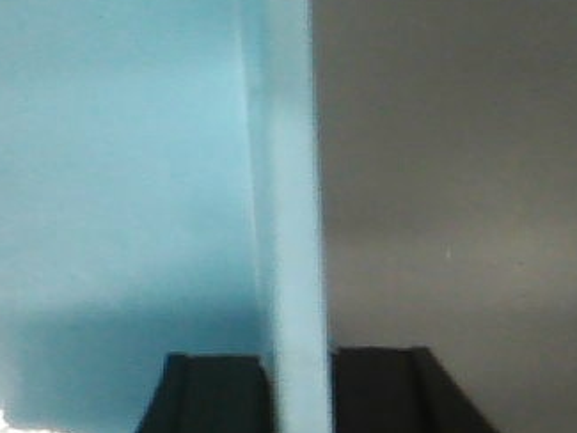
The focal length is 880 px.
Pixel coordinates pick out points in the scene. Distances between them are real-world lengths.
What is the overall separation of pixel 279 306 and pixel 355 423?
1.5 cm

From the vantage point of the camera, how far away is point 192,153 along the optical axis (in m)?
0.17

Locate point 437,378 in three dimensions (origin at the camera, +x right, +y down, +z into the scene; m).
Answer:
(0.017, 0.018, 0.101)

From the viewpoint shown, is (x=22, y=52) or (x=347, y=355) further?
(x=22, y=52)

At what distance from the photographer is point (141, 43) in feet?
0.55

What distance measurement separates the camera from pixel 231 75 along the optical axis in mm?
170

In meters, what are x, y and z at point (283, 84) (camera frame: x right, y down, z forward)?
(-0.001, -0.016, 0.103)

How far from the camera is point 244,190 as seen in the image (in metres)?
0.17

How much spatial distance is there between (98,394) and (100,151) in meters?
0.05

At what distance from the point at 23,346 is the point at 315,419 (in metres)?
0.09

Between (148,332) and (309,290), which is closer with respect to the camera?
(309,290)

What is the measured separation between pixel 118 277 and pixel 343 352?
0.245 feet

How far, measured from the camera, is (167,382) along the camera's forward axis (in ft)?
0.34

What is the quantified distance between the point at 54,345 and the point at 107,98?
0.05 m

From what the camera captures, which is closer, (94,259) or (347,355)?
(347,355)

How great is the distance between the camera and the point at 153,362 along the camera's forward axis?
0.554 ft

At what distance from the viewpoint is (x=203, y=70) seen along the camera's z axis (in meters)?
0.17

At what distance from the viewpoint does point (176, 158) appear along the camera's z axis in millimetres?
169

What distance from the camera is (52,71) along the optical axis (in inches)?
6.47

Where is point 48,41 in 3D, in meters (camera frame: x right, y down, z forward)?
(-0.045, -0.033, 0.164)
